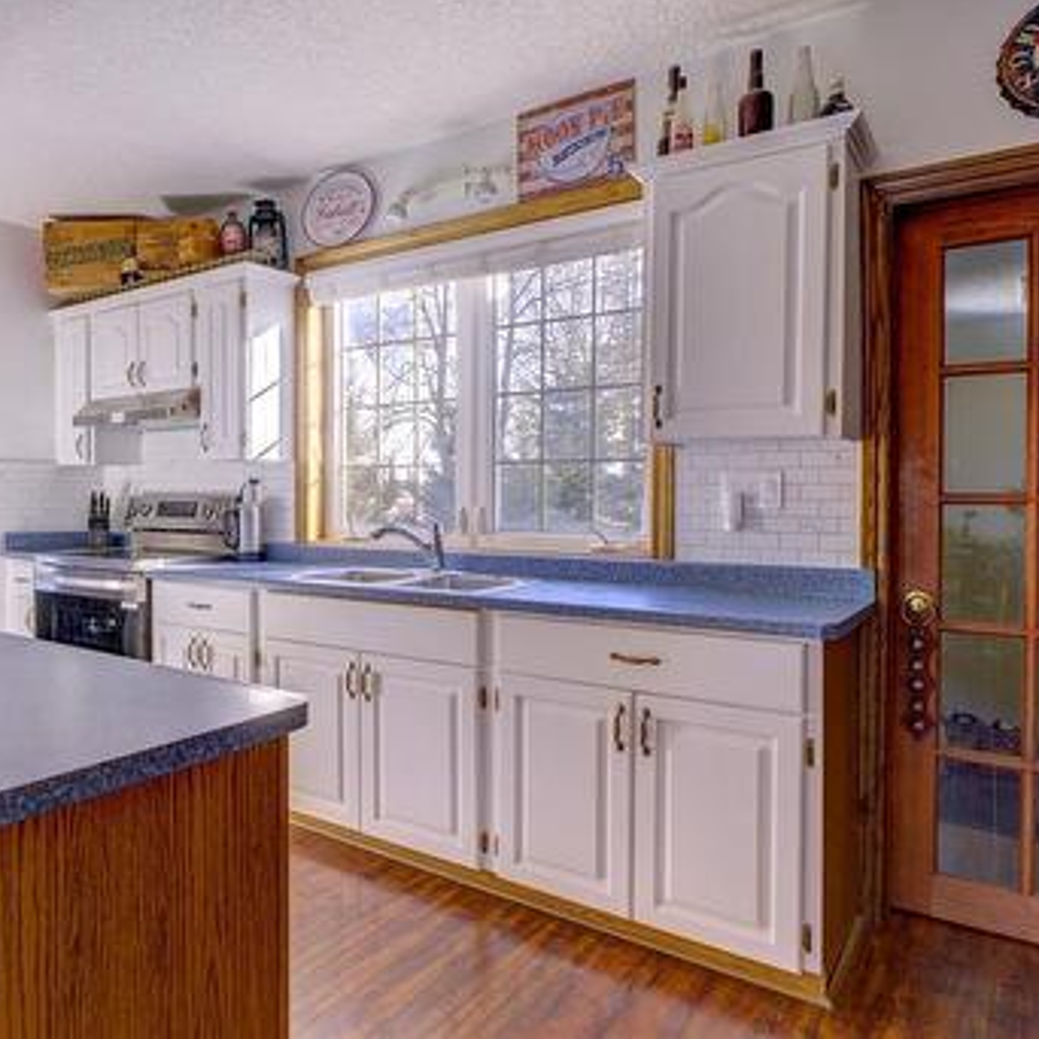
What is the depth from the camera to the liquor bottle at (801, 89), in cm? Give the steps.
Edge pixels: (808, 45), (800, 121)
True span across the line of sight: about 20.5 cm
Span in pixels = sqrt((808 - 800)^2 + (121 - 45)^2) = 76 px
Focal length: about 820 px
Depth = focal length * true span / span in pixels = 820 * 20.5 / 76 = 221.2 cm
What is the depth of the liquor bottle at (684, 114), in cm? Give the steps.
Edge pixels: (682, 77), (683, 151)
True span across the line of sight: about 21.3 cm
Span in pixels = sqrt((683 - 682)^2 + (151 - 77)^2) = 74 px
Depth = focal length * true span / span in pixels = 820 * 21.3 / 74 = 236.0 cm
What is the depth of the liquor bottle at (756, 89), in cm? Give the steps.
Edge pixels: (756, 48), (756, 134)
True span across the line of sight: about 23.0 cm
Span in pixels = 134 - 48 = 86 px
Depth = focal length * true span / span in pixels = 820 * 23.0 / 86 = 219.3 cm
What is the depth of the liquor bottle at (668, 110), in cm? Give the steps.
Edge pixels: (677, 64), (664, 156)
True span across the line of sight: about 27.3 cm
Span in pixels = sqrt((677 - 664)^2 + (156 - 64)^2) = 93 px
Depth = focal length * true span / span in pixels = 820 * 27.3 / 93 = 240.7 cm
